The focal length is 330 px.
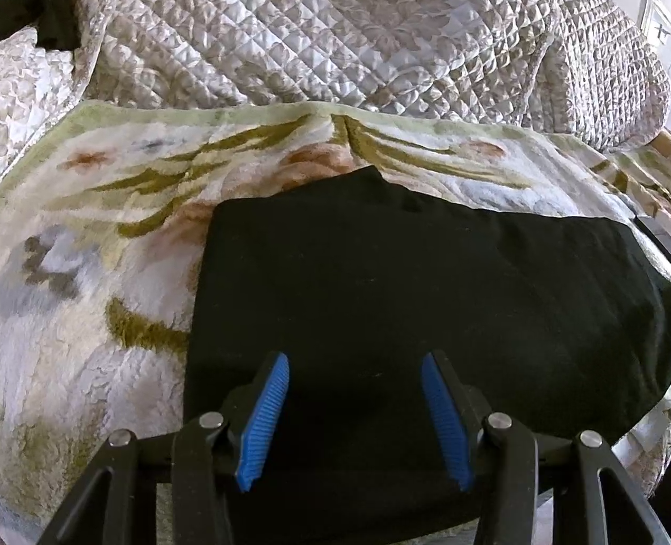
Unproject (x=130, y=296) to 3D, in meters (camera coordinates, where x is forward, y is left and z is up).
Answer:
(0.160, 0.118, -0.013)

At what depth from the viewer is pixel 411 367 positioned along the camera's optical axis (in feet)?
0.450

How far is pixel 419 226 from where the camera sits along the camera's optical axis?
210 mm

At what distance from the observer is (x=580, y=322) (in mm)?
164

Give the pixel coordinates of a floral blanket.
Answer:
(67, 247)

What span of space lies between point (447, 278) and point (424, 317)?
0.117 ft

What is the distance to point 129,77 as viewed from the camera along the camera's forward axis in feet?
1.138

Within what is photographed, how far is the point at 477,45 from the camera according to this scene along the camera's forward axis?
39.4 centimetres

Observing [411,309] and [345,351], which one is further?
[411,309]

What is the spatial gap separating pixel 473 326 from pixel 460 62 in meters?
0.475

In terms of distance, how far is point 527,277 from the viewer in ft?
0.625

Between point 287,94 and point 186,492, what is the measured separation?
0.492m

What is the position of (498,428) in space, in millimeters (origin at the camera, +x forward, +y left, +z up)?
(68, -41, -40)

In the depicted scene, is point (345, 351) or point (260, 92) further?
point (260, 92)

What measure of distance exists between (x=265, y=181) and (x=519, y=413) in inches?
9.58

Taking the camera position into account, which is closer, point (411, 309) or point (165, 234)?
point (411, 309)

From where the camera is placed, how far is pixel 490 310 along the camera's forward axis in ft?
0.545

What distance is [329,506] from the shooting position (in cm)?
9.5
